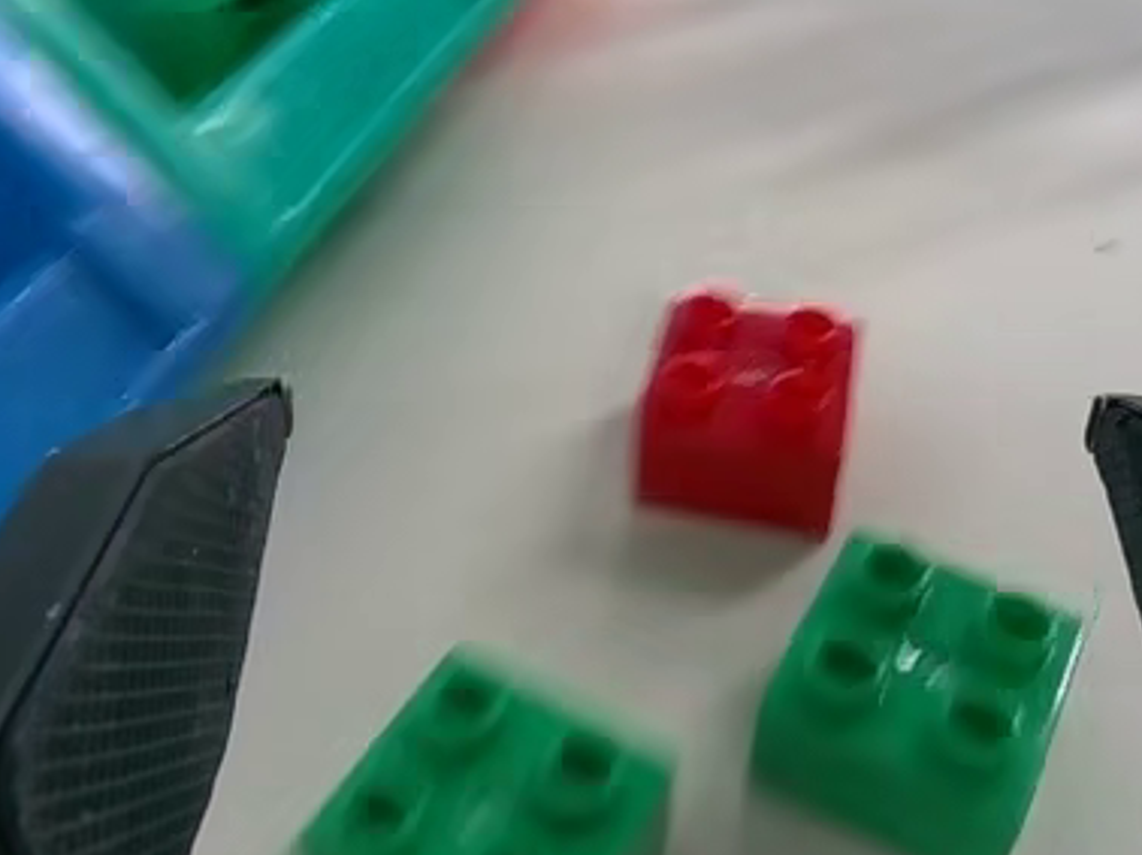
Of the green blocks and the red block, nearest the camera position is the green blocks.
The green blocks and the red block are 8.0 cm apart.
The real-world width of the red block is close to 3.1 cm.
